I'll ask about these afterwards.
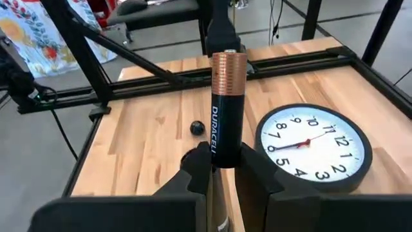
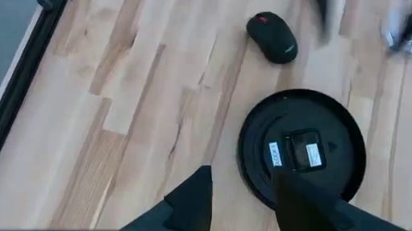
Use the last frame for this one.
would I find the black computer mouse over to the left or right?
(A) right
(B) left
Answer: (A)
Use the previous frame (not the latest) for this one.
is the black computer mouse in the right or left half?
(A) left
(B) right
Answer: (A)
